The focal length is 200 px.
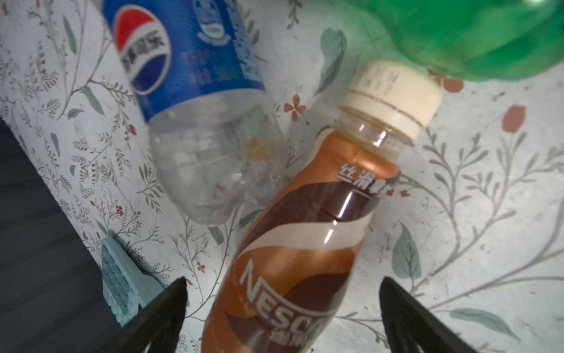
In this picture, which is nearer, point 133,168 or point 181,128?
point 181,128

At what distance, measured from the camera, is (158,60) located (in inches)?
2.73

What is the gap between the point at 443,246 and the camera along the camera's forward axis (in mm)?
98

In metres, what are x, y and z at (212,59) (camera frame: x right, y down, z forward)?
(-0.025, -0.040, 0.072)

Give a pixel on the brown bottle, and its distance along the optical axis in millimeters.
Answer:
[305, 244], 76 millimeters

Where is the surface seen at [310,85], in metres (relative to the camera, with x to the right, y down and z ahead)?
(0.015, -0.045, 0.105)

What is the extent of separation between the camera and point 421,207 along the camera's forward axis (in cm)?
9.8

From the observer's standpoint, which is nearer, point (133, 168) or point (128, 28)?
point (128, 28)

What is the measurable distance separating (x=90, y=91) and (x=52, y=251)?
1.034ft

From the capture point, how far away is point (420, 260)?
0.344ft

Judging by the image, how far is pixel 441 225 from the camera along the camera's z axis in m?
0.096

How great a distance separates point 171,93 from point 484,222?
14.0 centimetres

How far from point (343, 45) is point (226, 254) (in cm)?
16.3

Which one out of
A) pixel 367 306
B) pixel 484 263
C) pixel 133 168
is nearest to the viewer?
pixel 484 263

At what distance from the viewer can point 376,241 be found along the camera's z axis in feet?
0.368

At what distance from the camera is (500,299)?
0.094 metres

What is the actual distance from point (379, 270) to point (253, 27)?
0.147 meters

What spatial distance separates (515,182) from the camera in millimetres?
81
